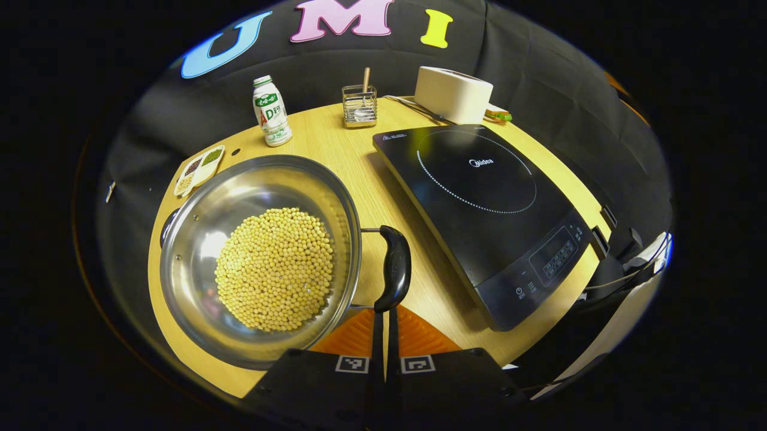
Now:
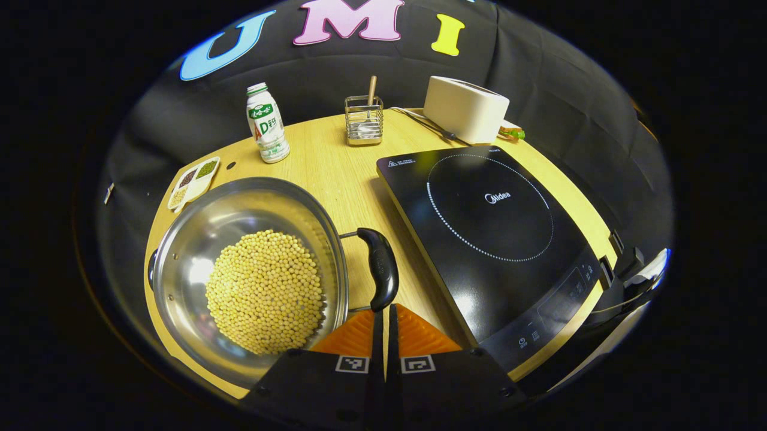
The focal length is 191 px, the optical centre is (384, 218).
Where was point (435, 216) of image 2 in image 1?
[427, 178]
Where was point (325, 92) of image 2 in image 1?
[321, 84]
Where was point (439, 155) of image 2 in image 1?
[428, 130]
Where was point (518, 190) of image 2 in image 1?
[500, 158]
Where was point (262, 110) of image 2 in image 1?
[267, 99]
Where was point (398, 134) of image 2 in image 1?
[392, 117]
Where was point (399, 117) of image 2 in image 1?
[392, 104]
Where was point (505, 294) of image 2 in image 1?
[495, 240]
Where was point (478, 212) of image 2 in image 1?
[465, 175]
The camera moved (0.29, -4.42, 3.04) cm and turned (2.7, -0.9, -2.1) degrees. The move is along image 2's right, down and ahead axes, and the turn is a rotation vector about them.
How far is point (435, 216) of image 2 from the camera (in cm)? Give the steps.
In image 1: (427, 178)
Lens distortion: too large to triangulate
Depth by eye ≈ 19.9 cm
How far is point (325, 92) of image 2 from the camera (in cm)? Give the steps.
In image 1: (321, 84)
Lens distortion: too large to triangulate
Depth by eye ≈ 44.8 cm
